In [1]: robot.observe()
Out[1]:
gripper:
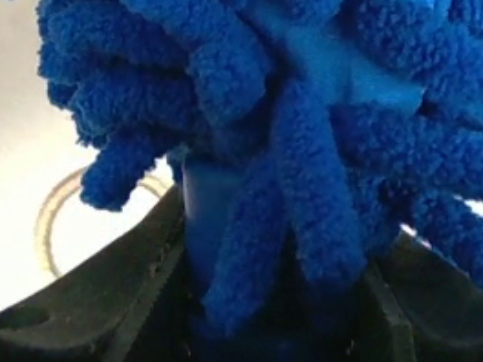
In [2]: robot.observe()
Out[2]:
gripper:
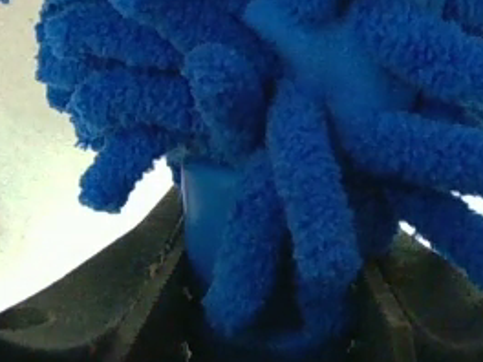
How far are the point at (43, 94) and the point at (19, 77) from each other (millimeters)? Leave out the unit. 10
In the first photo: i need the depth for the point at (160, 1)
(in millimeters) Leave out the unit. 87
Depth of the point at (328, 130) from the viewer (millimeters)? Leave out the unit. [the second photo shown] 93
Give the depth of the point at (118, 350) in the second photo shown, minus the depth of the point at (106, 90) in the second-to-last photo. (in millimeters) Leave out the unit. -39
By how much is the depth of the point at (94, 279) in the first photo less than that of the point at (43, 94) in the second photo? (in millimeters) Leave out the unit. 154
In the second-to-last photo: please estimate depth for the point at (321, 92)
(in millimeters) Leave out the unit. 93
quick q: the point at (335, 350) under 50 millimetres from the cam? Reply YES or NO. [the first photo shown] NO.
